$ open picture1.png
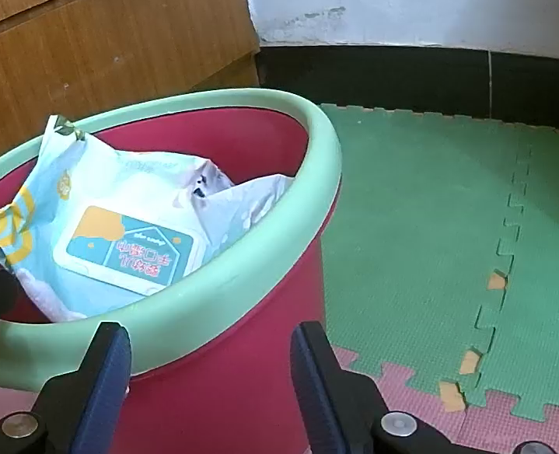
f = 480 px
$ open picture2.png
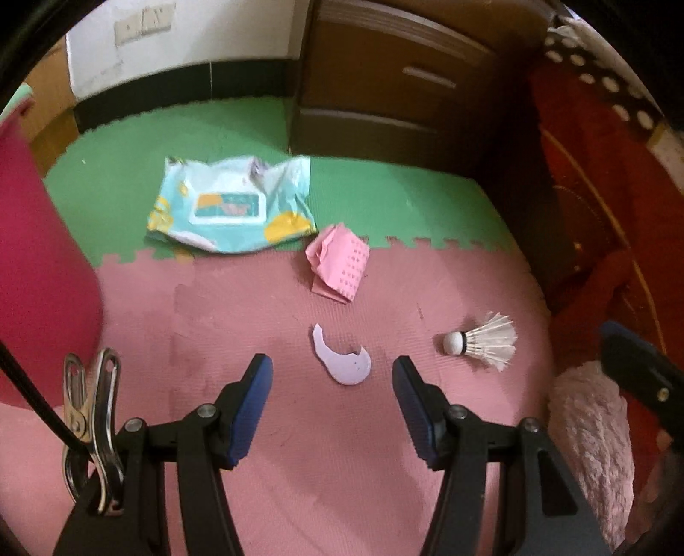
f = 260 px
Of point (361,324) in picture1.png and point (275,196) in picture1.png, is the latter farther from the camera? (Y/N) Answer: N
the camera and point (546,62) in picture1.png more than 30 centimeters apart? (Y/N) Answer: Y
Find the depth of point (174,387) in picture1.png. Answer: ~20.7 centimeters
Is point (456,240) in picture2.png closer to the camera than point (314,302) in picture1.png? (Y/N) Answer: N
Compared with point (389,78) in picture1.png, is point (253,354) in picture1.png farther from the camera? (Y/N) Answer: N
